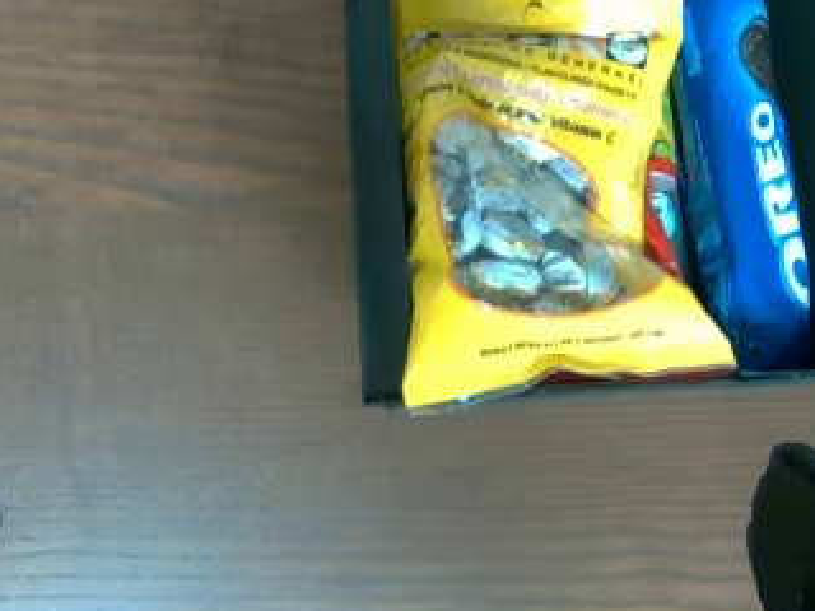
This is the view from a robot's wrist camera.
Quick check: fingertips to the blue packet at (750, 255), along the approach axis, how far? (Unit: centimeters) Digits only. 21.6
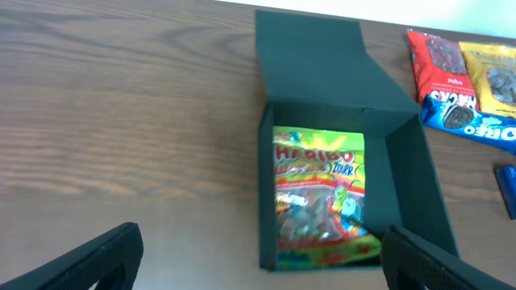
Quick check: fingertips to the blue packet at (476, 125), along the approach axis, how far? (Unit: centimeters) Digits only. 29.7
